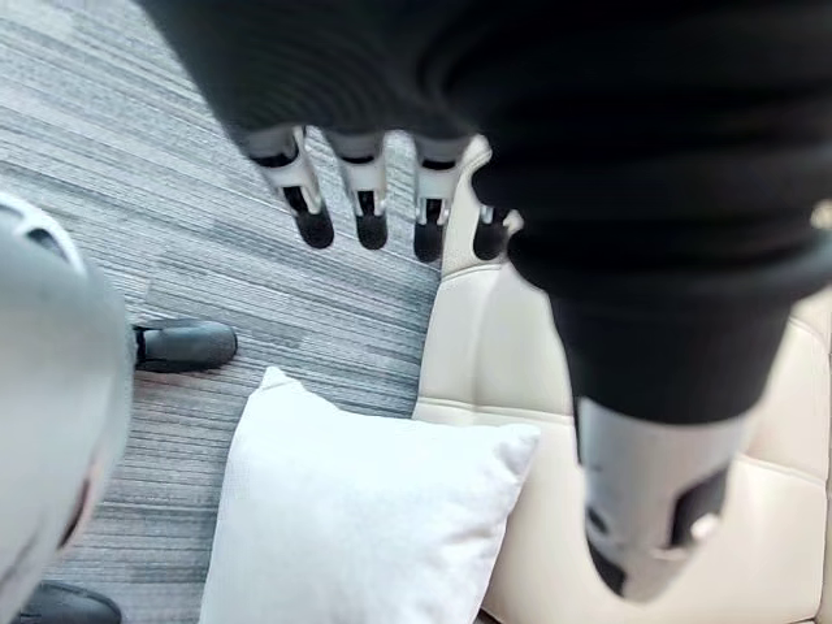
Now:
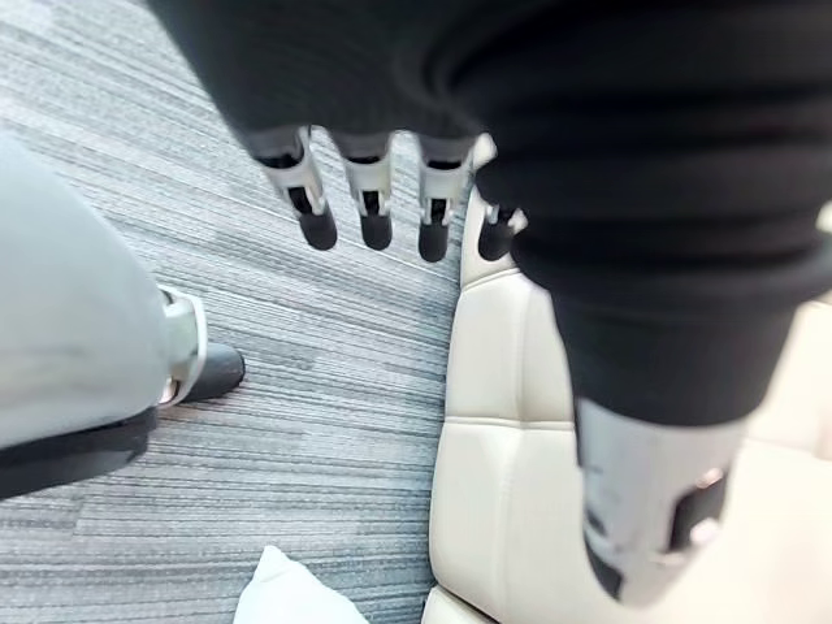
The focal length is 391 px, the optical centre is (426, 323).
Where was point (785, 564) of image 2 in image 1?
hidden
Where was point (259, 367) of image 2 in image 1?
[251, 343]
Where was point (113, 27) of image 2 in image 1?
[126, 31]
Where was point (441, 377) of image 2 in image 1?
[419, 361]
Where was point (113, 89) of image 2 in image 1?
[126, 89]
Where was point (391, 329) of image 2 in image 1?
[375, 314]
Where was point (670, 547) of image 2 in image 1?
on the gripper
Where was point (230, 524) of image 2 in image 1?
[222, 477]
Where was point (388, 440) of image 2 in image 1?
[366, 414]
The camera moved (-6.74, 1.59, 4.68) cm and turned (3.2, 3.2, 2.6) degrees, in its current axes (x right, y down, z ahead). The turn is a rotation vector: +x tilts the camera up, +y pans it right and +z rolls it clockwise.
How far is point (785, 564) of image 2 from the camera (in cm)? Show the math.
In image 1: hidden, so can't triangulate
Estimated depth ≈ 33.0 cm
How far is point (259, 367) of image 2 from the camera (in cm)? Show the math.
In image 1: (251, 343)
Lens distortion: small
With the camera's turn undone = (251, 343) rotated by (-3.2, -3.2, -2.6) degrees = (225, 375)
Parallax in x = 225 − 259 = -34 px
Pixels from centre = 225 − 426 = -201 px
Depth = (focal length × move right − pixels from centre × move ahead) / parallax = (391 × (-6.74) − (-201) × 4.68) / (-34) = (-2635.34 − (-940.68)) / (-34) = -1694.66 / (-34) = 49.8 cm
